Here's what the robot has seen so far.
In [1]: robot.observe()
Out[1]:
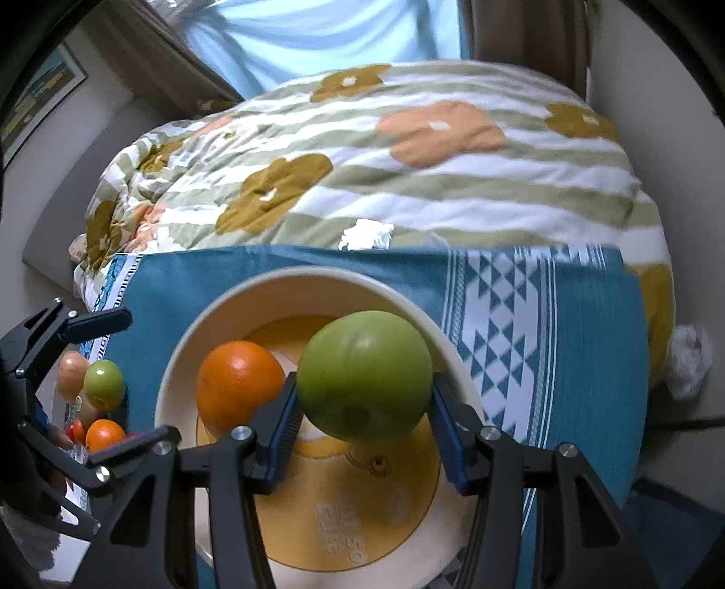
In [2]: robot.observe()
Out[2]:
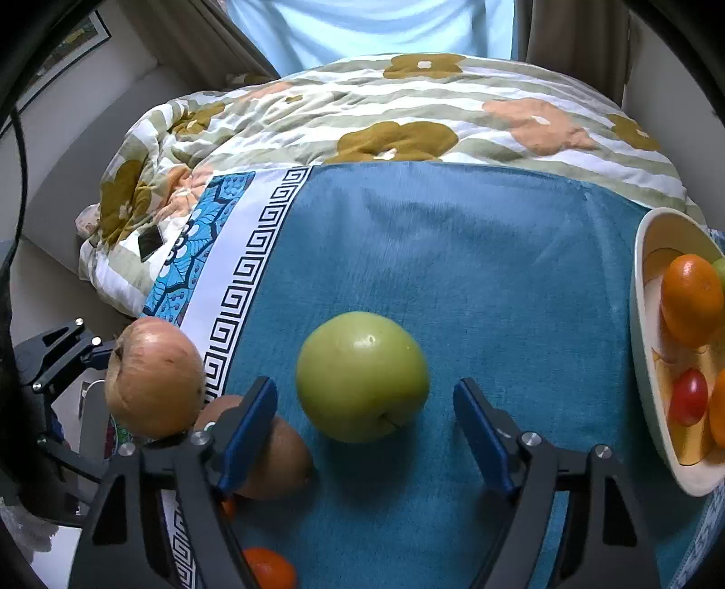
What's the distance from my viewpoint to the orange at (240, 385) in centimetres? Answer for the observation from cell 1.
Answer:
approximately 11.8 cm
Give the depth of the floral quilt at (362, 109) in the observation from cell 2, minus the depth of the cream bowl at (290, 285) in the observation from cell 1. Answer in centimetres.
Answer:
43.6 cm
